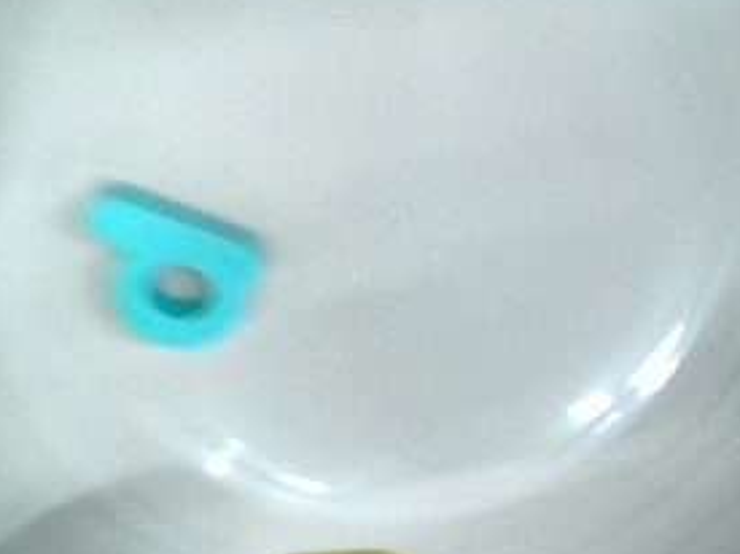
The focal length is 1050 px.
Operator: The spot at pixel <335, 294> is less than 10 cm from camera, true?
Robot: Nope
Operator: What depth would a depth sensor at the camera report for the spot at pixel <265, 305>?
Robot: Roughly 19.6 cm from the viewpoint.
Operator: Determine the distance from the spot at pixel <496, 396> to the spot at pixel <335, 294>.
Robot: Roughly 4.3 cm.
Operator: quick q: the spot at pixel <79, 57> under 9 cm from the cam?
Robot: Nope
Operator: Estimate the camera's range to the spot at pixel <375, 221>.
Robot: Roughly 19.3 cm.
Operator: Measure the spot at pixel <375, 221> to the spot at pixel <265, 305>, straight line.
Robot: Around 2.6 cm.
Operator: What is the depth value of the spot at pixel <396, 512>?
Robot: Depth: 22.3 cm.
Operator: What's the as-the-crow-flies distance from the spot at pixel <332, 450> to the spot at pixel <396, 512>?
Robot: Estimated: 2.2 cm.
